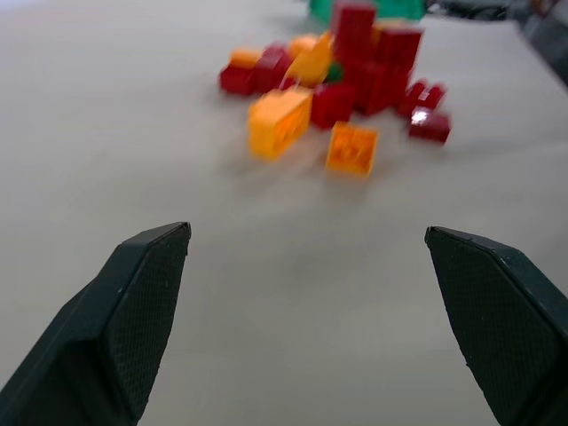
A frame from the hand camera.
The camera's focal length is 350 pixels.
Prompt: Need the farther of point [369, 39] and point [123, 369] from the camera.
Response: The more distant is point [369, 39].

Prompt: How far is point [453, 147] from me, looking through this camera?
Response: 10.7 in from the camera.

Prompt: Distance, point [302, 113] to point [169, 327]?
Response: Somewhere around 8.1 in.

